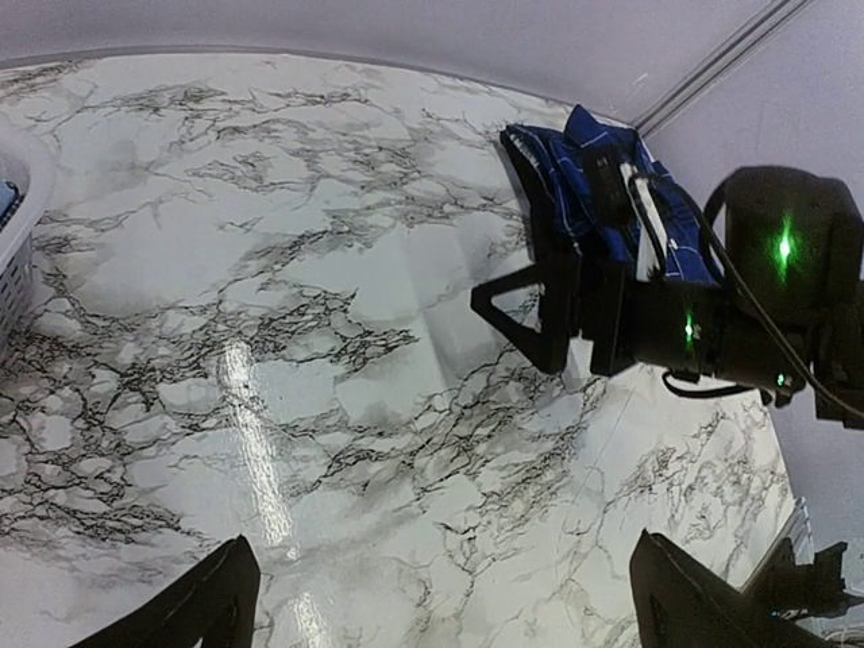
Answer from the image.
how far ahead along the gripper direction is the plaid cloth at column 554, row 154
About 425 mm along the axis.

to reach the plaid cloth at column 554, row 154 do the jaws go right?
Yes

